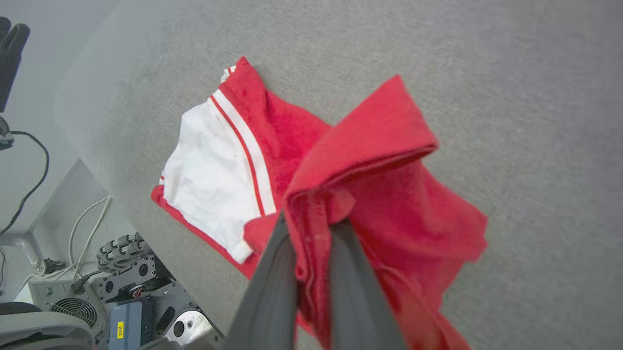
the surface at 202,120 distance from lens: 25.3 cm
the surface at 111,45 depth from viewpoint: 40.7 cm
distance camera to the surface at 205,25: 33.3 cm
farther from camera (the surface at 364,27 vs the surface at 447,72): the surface at 364,27
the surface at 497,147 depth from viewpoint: 17.5 cm
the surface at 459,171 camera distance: 17.7 cm
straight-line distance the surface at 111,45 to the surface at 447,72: 53.1 cm
